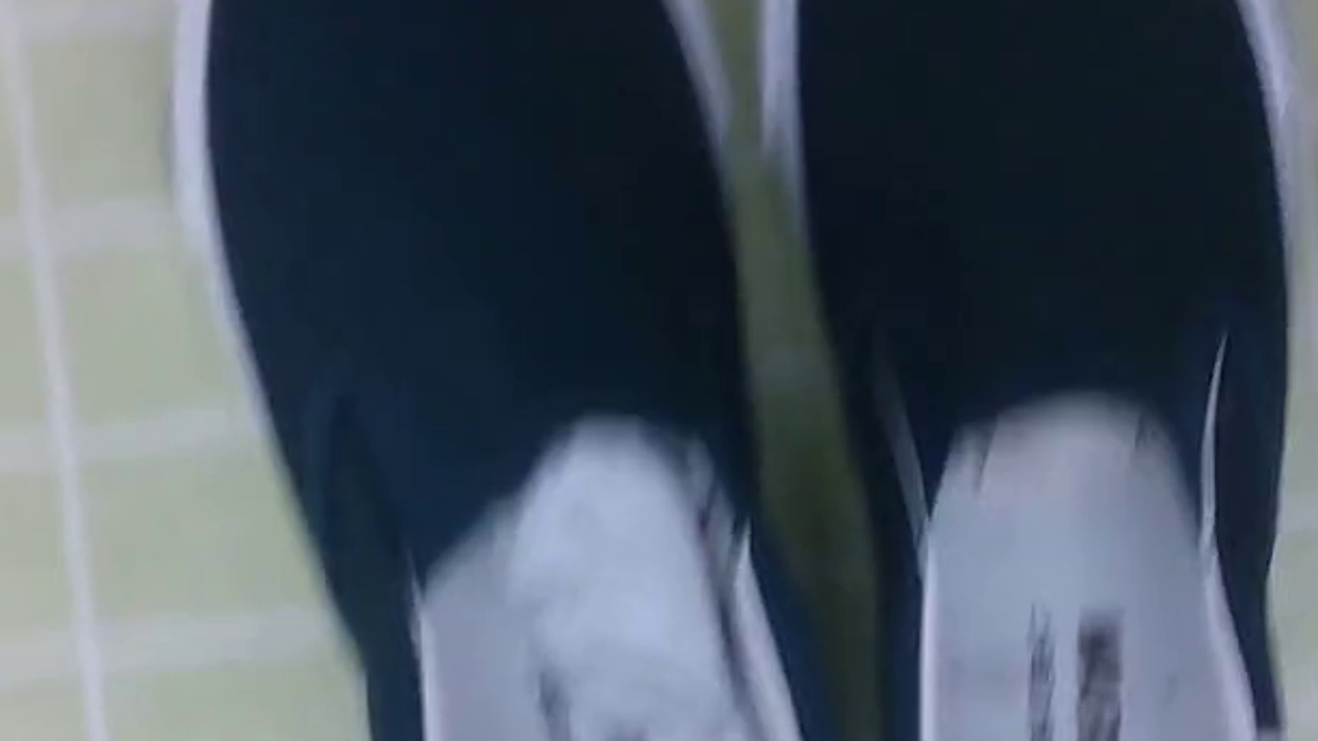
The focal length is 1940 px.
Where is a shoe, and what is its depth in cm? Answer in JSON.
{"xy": [451, 87], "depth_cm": 31.4}
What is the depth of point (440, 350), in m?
0.305
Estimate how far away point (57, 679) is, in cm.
35.7
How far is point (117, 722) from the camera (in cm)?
35.7
